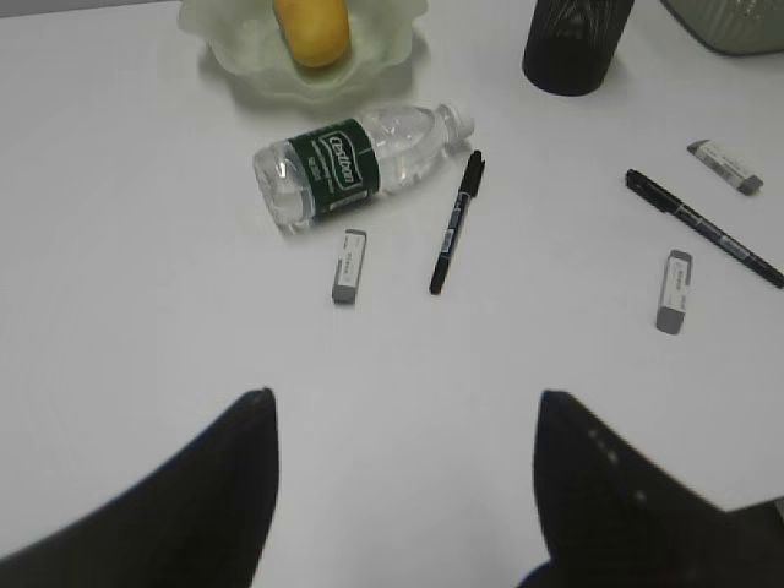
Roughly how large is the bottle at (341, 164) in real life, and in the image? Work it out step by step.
True size ≈ 17.4 cm
Edge pixels: (261, 192), (472, 121)
Size in the image = √((472 - 261)² + (192 - 121)²) = 223 px
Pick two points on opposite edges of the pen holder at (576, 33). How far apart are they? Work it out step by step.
True size ≈ 7.4 cm
Edge pixels: (529, 32), (614, 52)
Size in the image = √((614 - 529)² + (52 - 32)²) = 87 px
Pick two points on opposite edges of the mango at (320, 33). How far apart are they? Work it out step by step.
True size ≈ 5.5 cm
Edge pixels: (284, 33), (349, 33)
Size in the image = 349 - 284 = 65 px
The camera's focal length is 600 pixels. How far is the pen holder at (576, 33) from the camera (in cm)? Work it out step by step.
Distance = focal length · true size / size in the image = 600 · 7.4 / 87 = 51.0 cm
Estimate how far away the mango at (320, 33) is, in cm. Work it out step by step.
Distance = focal length · true size / size in the image = 600 · 5.5 / 65 = 50.8 cm
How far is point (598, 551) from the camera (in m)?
0.088
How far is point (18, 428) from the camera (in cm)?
36.5
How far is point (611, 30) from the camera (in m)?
0.496
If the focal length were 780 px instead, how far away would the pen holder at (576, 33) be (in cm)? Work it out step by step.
Distance = focal length · true size / size in the image = 780 · 7.4 / 87 = 66.3 cm
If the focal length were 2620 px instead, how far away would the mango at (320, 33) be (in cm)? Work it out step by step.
Distance = focal length · true size / size in the image = 2620 · 5.5 / 65 = 221.7 cm
